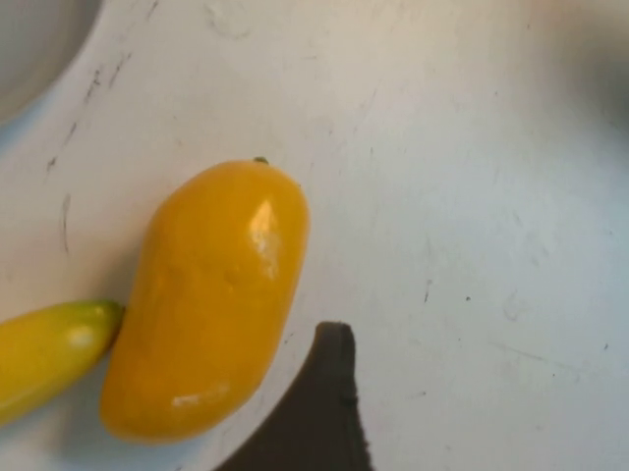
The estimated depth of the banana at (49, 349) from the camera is 215 millimetres.
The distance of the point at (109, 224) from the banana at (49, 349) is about 66 millimetres.
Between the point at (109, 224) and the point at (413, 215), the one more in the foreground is the point at (109, 224).
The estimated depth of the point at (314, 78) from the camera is 312 millimetres.
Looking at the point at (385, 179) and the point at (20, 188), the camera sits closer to the point at (20, 188).
